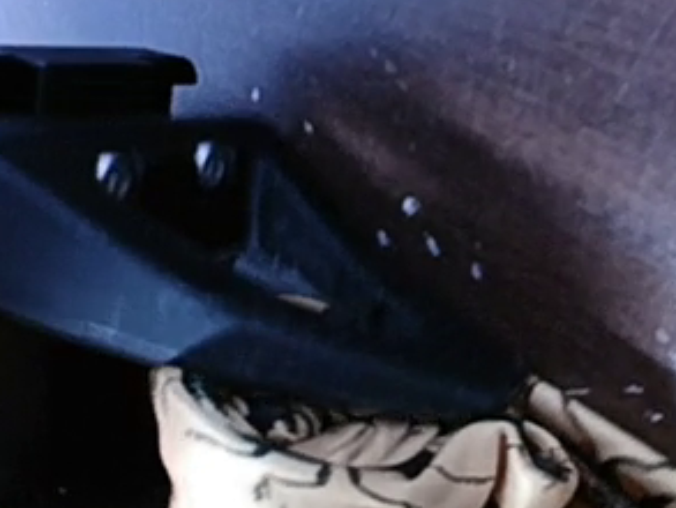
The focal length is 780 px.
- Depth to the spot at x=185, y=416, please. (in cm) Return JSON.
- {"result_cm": 9.4}
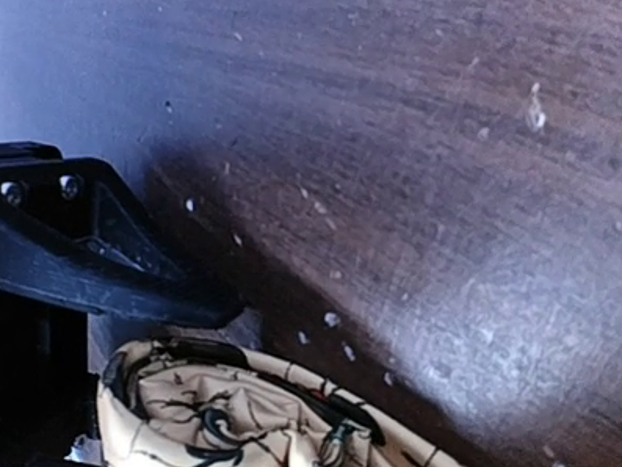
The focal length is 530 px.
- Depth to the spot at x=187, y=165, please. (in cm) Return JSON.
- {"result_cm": 13.4}
